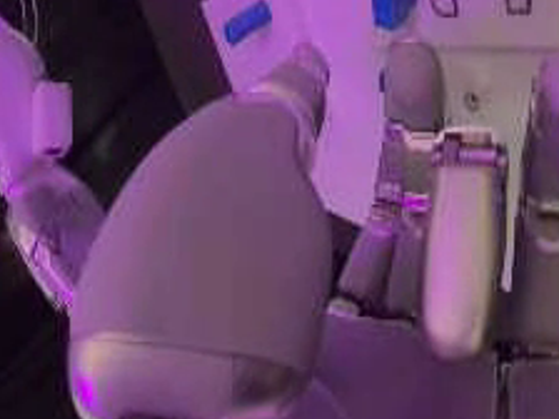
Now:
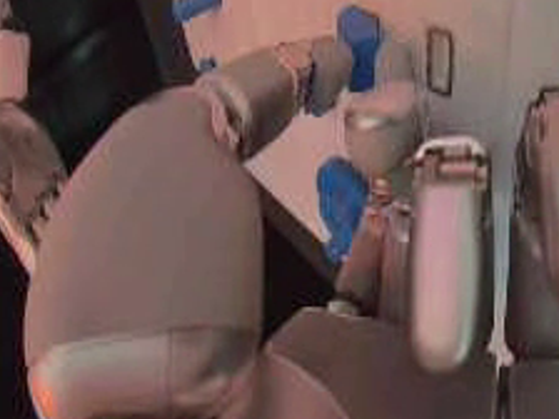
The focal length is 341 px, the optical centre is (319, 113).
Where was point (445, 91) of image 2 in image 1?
[522, 9]
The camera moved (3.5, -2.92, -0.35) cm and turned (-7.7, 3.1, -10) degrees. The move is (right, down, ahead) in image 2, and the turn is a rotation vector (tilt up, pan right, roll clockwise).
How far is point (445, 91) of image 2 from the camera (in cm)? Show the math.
Same point in image 1: (522, 9)
Lens distortion: too large to triangulate
Estimated depth ≈ 12.8 cm
